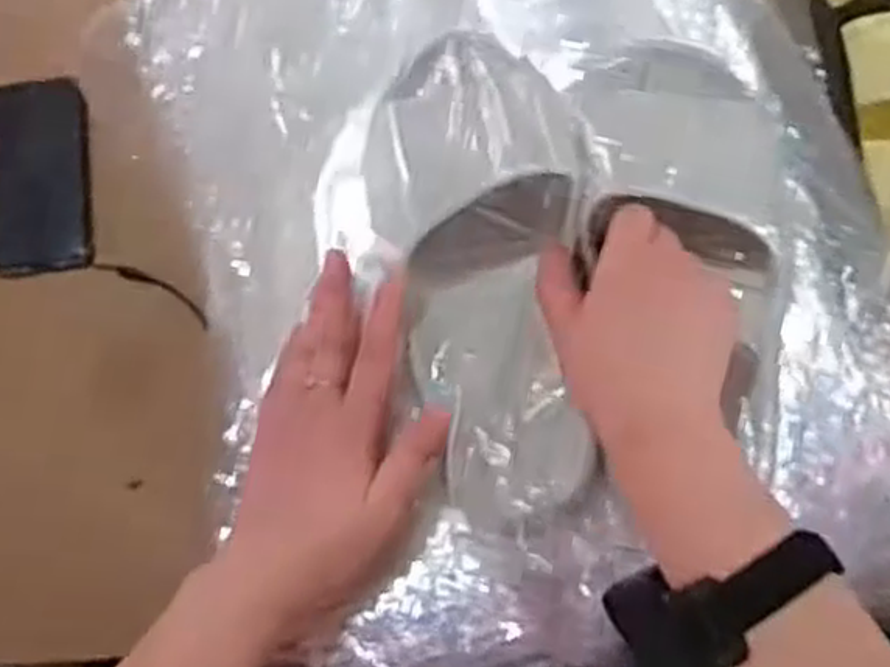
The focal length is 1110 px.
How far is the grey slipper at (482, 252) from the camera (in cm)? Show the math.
Opposite edges: (464, 33), (501, 530)
Physical size across the line of sight ≈ 25.9 cm
Apparent size = √((501 − 464)² + (530 − 33)²) = 498 px
Distance from the camera = focal length × physical size / apparent size = 1110 × 25.9 / 498 = 57.7 cm
